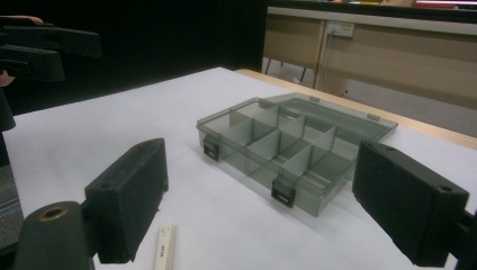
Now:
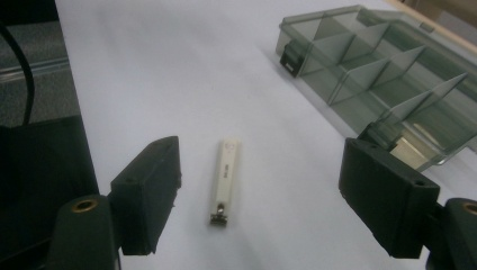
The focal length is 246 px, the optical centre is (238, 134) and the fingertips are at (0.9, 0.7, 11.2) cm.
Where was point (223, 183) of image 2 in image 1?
[160, 262]
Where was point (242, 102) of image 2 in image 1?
[175, 192]
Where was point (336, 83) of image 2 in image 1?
[245, 159]
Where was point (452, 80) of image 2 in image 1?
[327, 133]
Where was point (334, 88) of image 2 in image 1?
[245, 162]
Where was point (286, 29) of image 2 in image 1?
[200, 128]
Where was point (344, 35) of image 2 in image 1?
[245, 121]
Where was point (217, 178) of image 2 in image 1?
[155, 258]
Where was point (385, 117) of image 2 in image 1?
[281, 173]
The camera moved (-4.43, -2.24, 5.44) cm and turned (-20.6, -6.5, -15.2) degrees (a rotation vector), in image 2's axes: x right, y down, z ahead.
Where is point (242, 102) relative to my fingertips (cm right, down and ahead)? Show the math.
Same point in image 1: (175, 192)
Lens distortion: small
With the camera's turn undone = (175, 192) rotated by (20.6, 6.5, 15.2) degrees = (203, 89)
Disparity in x = 203 - 242 = -39 px
Pixels from centre = 203 - 238 = -35 px
Depth = (focal length · move right - pixels from centre · move ahead) / disparity = (246 · (-4.43) - (-35) · 5.44) / (-39) = (-1089.78 - (-190.4)) / (-39) = -899.38 / (-39) = 23.1 cm
Right of the camera = (x - centre x) · depth / focal length = (242 - 238) · 23.1 / 246 = 0.4 cm
Down from the camera = (y - centre y) · depth / focal length = (102 - 134) · 23.1 / 246 = -3.0 cm
Offset = (right, down, depth) - fingertips = (0.4, -3.0, 23.1) - (0.9, 0.7, 11.2) = (-0.5, -3.7, 11.9) cm
Between the fingers? no
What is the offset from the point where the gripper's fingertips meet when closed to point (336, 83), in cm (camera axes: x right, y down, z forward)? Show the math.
Same point in image 1: (245, 159)
Lens distortion: small
With the camera's turn undone = (245, 159) rotated by (20.6, 6.5, 15.2) degrees = (279, 75)
Disparity in x = 279 - 336 = -57 px
Pixels from centre = 279 - 238 = 41 px
Depth = (focal length · move right - pixels from centre · move ahead) / disparity = (246 · (-4.43) - 41 · 5.44) / (-57) = (-1089.78 - 223.04) / (-57) = -1312.82 / (-57) = 23.0 cm
Right of the camera = (x - centre x) · depth / focal length = (336 - 238) · 23.0 / 246 = 9.2 cm
Down from the camera = (y - centre y) · depth / focal length = (83 - 134) · 23.0 / 246 = -4.8 cm
Offset = (right, down, depth) - fingertips = (9.2, -4.8, 23.0) - (0.9, 0.7, 11.2) = (8.3, -5.5, 11.8) cm
Between the fingers? no
